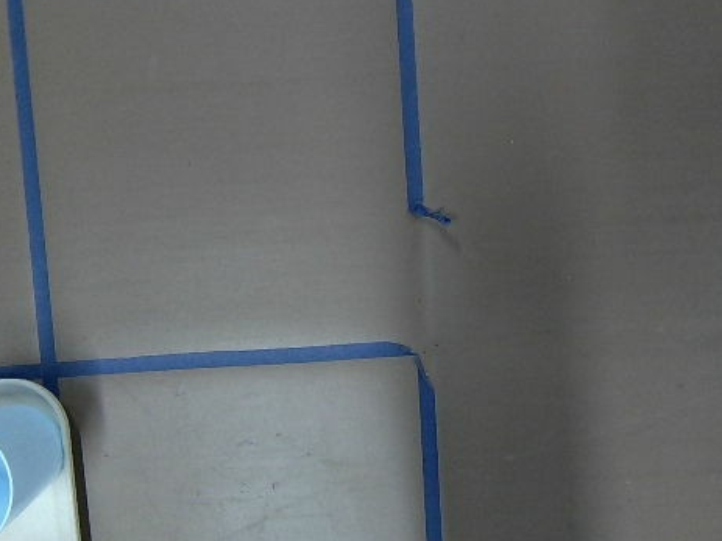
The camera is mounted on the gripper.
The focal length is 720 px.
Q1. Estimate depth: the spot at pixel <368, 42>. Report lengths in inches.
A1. 17.9in

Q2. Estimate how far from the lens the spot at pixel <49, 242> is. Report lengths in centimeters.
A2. 46.9cm

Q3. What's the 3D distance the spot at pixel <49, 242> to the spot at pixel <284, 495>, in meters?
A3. 0.220m

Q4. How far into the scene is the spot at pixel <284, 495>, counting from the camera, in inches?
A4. 18.2in

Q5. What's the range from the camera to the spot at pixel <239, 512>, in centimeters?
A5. 46.5cm

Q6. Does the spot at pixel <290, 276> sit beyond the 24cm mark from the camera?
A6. Yep

